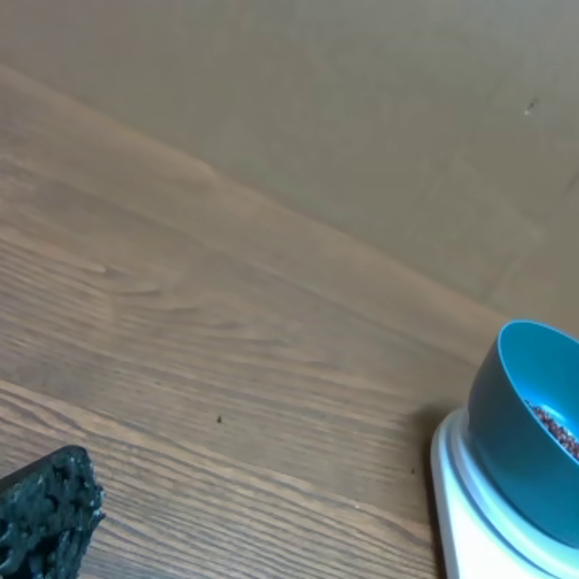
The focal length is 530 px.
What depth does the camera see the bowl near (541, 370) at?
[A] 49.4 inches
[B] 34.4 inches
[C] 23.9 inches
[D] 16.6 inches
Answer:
[D] 16.6 inches
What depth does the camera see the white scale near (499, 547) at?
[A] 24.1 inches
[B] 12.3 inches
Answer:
[B] 12.3 inches
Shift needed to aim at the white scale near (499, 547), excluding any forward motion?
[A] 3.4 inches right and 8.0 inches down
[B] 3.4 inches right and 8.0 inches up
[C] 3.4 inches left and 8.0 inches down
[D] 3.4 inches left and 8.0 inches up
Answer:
[A] 3.4 inches right and 8.0 inches down
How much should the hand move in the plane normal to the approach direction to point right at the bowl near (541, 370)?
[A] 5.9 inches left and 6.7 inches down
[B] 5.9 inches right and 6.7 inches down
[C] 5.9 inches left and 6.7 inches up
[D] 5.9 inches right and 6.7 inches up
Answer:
[B] 5.9 inches right and 6.7 inches down
